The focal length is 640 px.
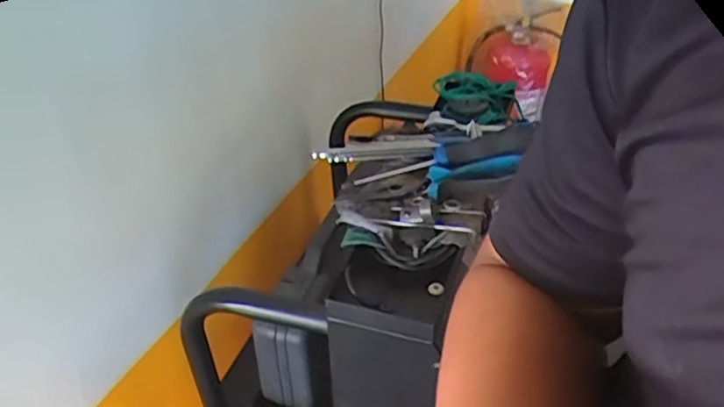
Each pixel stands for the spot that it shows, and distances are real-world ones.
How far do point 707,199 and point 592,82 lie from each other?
8.6cm

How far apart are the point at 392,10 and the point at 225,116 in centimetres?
51.3

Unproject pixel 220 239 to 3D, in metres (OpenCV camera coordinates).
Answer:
(-0.202, 0.052, 0.908)

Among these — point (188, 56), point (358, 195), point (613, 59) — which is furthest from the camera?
point (358, 195)

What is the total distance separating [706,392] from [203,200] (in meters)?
0.653

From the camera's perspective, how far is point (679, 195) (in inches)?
9.10

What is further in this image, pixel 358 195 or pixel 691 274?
pixel 358 195

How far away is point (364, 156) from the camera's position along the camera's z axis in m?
0.638

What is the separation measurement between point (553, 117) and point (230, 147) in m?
0.503

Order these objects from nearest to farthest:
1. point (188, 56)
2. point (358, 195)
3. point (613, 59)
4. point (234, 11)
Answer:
point (613, 59), point (188, 56), point (234, 11), point (358, 195)

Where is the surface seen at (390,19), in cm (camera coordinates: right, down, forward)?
(5.0, -31.9, 110.7)

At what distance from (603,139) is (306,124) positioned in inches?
27.32

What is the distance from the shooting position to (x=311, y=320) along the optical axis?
1.807ft

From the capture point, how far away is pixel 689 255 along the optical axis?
0.740 feet

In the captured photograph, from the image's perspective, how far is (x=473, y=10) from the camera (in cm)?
159.3

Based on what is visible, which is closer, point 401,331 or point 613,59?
point 613,59

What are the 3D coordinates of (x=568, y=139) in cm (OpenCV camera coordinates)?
(10.3, -3.2, 31.9)

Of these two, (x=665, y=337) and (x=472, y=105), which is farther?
(x=472, y=105)

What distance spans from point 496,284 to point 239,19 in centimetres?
35.2

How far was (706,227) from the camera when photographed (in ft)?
0.724

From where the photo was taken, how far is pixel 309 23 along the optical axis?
0.820m

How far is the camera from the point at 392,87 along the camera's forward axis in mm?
1373

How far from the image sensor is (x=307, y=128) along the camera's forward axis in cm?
96.4
